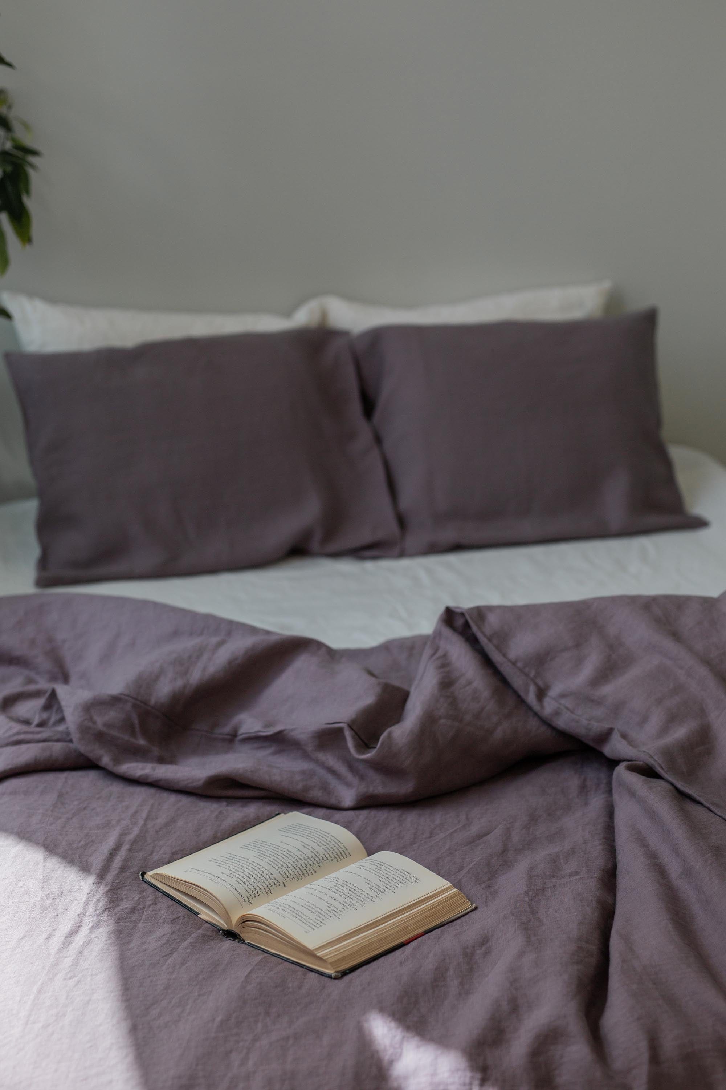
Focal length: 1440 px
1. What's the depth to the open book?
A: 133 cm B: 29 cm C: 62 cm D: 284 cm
A
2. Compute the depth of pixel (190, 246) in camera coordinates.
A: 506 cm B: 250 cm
B
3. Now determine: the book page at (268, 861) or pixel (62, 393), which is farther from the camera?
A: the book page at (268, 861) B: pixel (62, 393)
B
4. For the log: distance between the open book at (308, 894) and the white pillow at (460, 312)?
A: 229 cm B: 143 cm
B
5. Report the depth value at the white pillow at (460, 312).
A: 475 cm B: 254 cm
B
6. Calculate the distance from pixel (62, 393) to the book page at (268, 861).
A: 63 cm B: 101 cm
B
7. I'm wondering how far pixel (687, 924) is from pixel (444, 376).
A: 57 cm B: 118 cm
B
